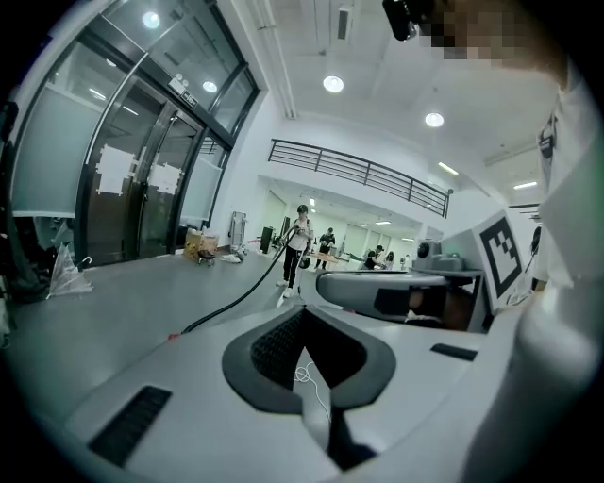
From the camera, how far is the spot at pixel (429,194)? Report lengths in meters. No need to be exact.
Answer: 3.79 meters.
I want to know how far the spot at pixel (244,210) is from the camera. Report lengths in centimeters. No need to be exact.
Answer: 402 centimeters.
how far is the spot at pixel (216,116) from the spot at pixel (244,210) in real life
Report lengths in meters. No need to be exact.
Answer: 2.54 meters.
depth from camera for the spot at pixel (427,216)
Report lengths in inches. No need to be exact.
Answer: 151 inches.
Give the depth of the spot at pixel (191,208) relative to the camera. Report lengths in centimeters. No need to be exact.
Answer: 245 centimeters.
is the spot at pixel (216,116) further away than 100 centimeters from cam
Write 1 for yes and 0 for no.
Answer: 1
